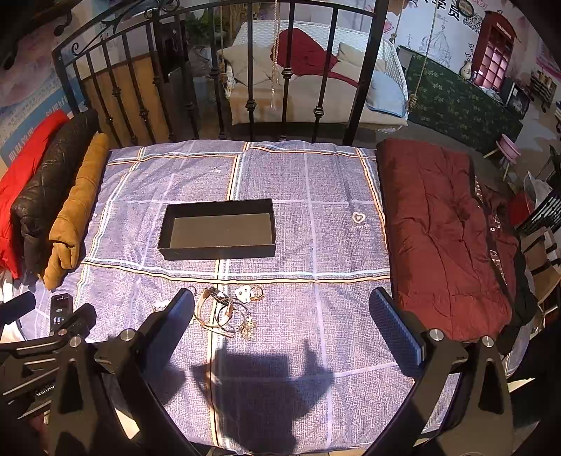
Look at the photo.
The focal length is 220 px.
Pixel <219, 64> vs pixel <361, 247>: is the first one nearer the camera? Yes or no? no
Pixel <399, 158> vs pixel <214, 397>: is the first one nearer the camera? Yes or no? no
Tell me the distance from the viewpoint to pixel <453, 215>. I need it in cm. roughly 32 centimetres
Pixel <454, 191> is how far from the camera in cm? roughly 35 centimetres
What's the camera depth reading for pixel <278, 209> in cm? roughly 42 centimetres
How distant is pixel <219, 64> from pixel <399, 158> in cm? roughly 108 centimetres
